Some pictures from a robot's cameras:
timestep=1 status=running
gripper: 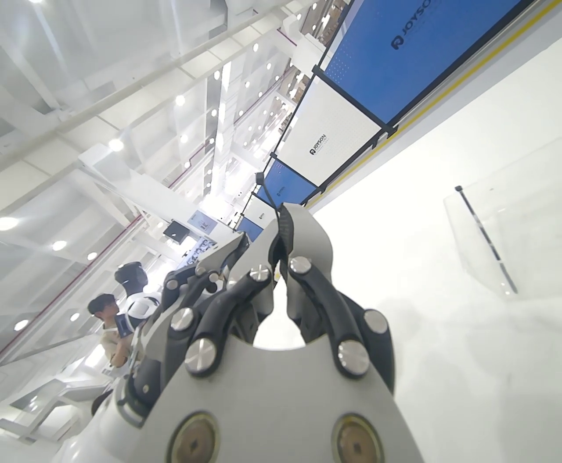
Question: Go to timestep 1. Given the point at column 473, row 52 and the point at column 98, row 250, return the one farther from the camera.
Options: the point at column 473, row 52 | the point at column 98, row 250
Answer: the point at column 98, row 250

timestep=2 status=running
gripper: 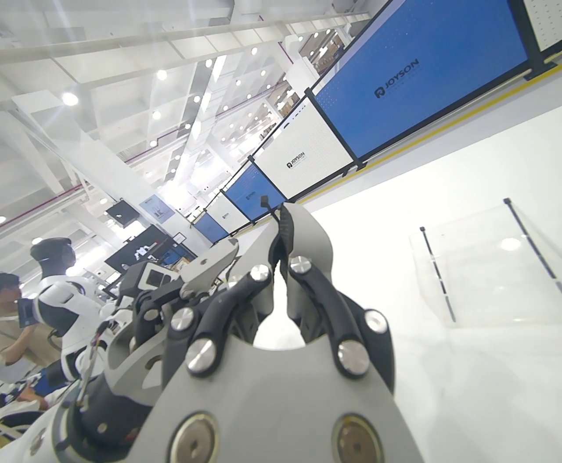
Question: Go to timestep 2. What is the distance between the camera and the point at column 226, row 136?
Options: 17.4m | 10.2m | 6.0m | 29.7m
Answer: 6.0m

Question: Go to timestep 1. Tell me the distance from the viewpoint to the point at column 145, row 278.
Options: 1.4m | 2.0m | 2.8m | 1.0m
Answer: 1.4m

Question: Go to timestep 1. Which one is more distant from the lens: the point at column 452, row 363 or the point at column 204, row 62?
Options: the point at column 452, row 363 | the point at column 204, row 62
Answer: the point at column 204, row 62

